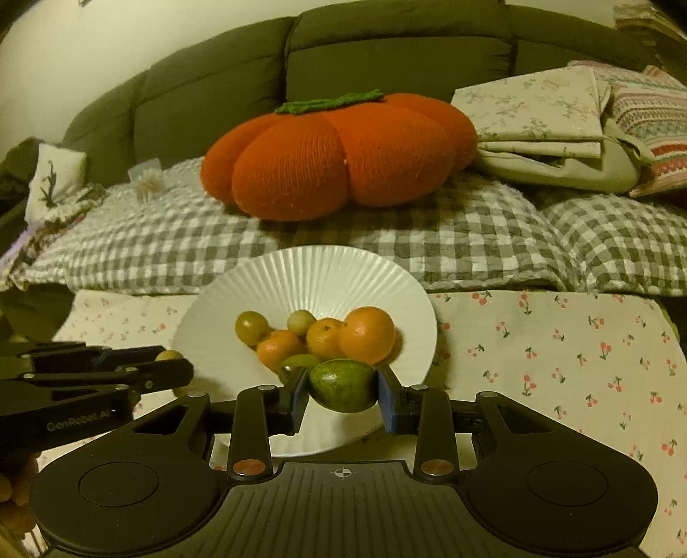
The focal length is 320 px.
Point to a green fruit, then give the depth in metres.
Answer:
(344, 385), 0.122 metres

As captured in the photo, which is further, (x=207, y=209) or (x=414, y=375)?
(x=207, y=209)

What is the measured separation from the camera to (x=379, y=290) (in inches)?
10.67

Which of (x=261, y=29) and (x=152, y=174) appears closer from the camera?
(x=152, y=174)

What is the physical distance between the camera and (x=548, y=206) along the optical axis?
389 mm

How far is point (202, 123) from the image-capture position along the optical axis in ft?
2.42

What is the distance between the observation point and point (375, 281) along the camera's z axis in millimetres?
277

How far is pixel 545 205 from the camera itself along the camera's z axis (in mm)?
395

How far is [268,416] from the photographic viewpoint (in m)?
0.09

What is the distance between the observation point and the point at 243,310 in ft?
0.92

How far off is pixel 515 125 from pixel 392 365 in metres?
0.40

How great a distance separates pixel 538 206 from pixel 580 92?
0.685 ft

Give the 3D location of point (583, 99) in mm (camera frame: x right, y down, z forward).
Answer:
(352, -290, 303)

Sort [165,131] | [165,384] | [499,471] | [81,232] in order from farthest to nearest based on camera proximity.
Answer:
[165,131], [81,232], [165,384], [499,471]

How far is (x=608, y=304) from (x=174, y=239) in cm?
49.1

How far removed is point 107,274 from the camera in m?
0.38

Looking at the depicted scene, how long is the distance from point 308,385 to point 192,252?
292 millimetres

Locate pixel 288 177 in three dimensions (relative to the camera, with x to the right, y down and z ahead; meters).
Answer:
(-0.052, -0.109, 0.279)
